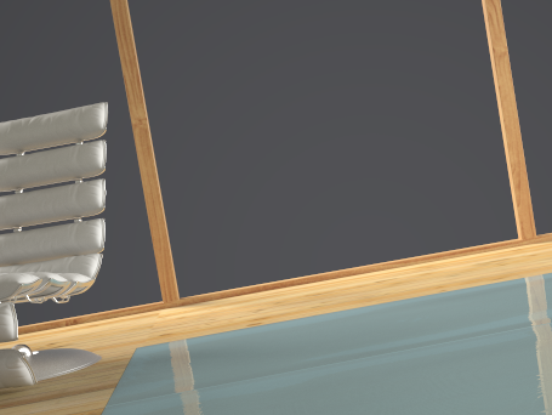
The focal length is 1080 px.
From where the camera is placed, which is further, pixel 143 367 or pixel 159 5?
pixel 159 5

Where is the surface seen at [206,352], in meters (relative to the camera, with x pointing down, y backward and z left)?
(0.51, -3.80, 0.24)

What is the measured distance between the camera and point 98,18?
215 inches

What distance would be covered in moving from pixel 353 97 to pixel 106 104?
1593 millimetres

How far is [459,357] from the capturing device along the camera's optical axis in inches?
115

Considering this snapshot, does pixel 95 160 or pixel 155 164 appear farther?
pixel 155 164

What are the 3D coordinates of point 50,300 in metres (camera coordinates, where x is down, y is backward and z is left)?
(0.46, -5.47, 1.12)

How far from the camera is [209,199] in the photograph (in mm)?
5494

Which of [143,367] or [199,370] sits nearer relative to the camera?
[199,370]

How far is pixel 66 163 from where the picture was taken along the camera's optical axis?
429 centimetres

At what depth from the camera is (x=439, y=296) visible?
4.17m

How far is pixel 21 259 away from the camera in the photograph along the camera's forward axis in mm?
4301

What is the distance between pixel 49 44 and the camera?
5.44 m

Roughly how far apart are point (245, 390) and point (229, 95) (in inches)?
107

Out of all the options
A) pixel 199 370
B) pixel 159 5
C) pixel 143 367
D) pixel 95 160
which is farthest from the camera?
pixel 159 5

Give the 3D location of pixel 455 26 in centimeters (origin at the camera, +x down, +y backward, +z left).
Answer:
(-94, -553, -93)

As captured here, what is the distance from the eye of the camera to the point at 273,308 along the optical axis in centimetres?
471

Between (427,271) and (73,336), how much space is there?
5.49ft

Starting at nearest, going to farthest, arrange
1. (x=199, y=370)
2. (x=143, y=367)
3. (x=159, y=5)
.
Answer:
(x=199, y=370)
(x=143, y=367)
(x=159, y=5)

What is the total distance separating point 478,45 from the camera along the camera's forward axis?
18.2 ft

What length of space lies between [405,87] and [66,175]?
1976 mm

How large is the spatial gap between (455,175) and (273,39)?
117cm

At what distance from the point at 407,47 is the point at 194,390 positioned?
2888mm
